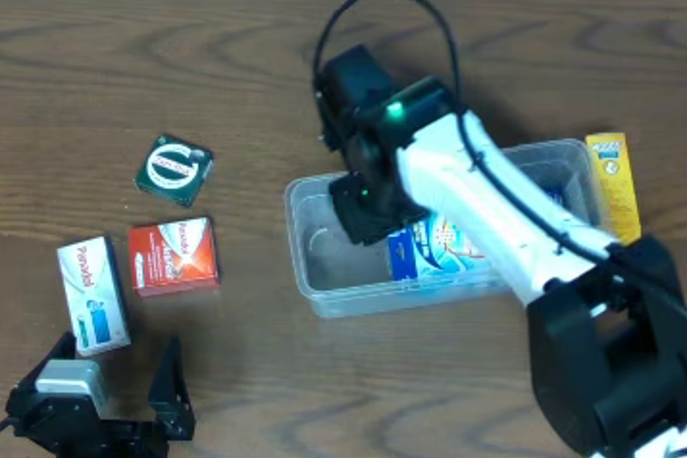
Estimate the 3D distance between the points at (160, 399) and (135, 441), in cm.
3.8
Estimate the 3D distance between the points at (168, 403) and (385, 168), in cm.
25.0
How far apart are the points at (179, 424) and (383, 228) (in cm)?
27.2
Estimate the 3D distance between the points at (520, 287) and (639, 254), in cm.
8.2
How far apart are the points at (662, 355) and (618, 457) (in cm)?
7.2
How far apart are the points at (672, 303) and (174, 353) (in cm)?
39.4
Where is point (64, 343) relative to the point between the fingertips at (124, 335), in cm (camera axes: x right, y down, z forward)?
-4.9, 0.6, -0.9
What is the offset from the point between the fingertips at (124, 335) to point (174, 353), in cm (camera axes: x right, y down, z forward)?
4.8, 1.3, -2.6
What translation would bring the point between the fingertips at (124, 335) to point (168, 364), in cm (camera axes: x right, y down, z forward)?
4.5, 2.2, -3.8
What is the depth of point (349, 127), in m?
0.752
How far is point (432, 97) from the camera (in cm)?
66.7
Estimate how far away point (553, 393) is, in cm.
57.1
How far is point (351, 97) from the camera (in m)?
0.728
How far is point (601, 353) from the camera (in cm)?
53.2
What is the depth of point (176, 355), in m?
0.739
